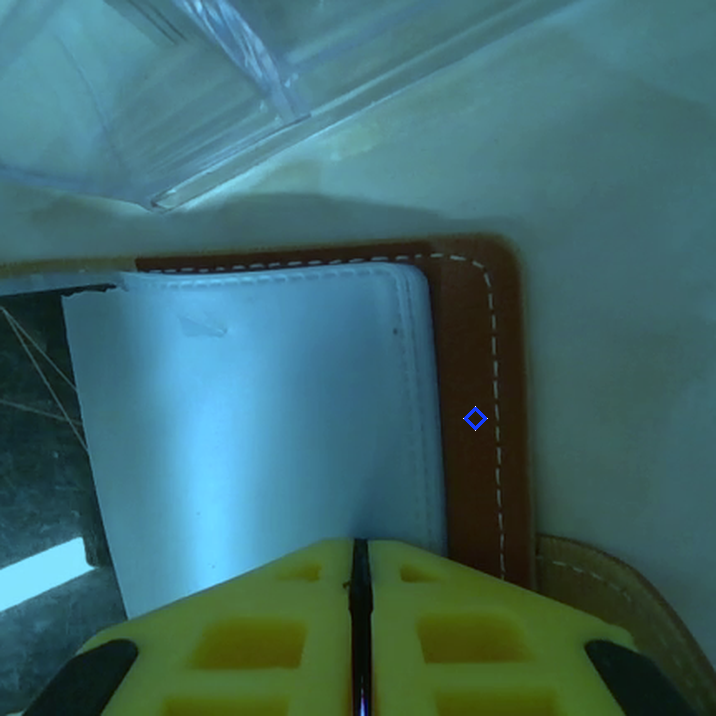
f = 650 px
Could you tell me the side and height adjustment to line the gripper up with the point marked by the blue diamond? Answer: 14mm right, then 26mm up
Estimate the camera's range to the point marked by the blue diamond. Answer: 83mm
